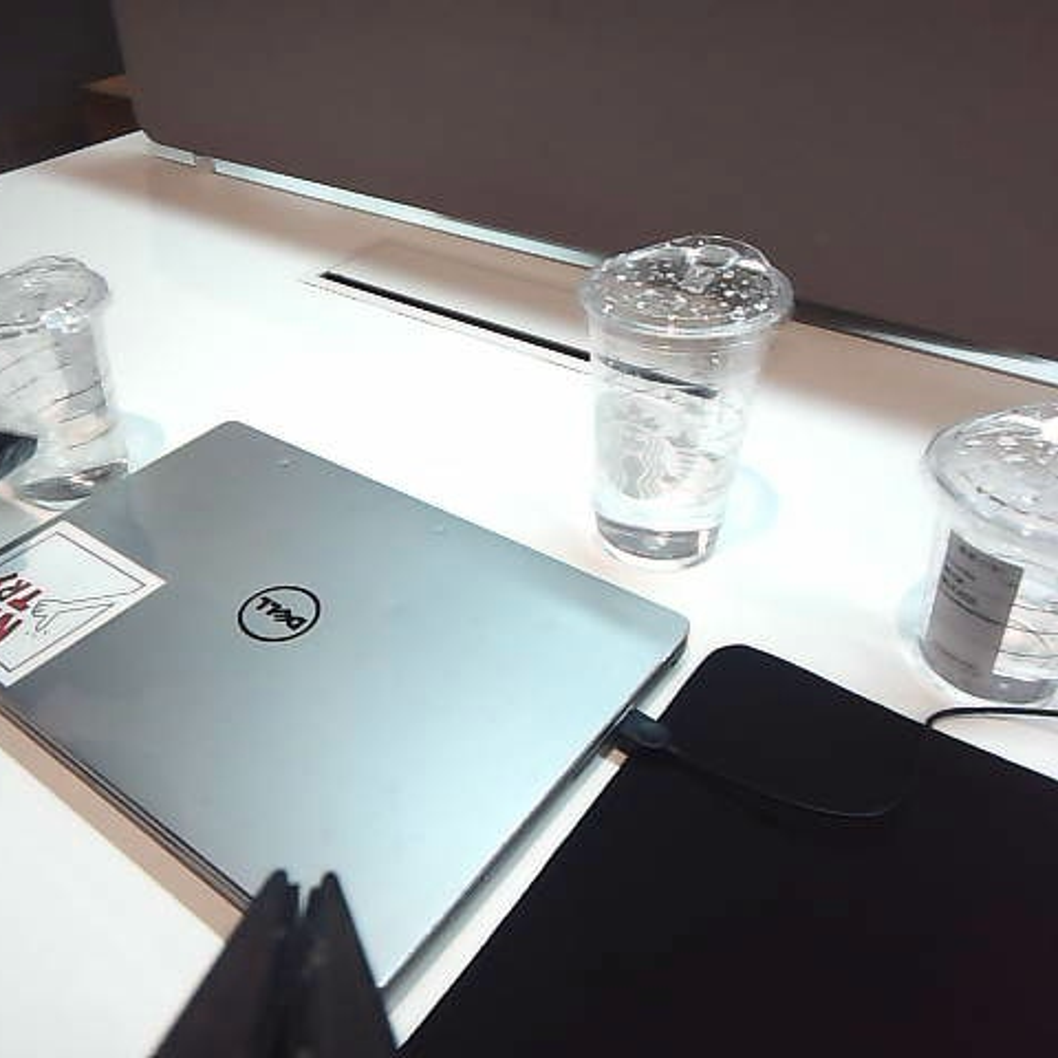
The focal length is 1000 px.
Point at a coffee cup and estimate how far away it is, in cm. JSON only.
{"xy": [34, 375], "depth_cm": 54.6}
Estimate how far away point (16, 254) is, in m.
0.949
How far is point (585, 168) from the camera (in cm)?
79.7
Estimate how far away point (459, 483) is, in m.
0.603
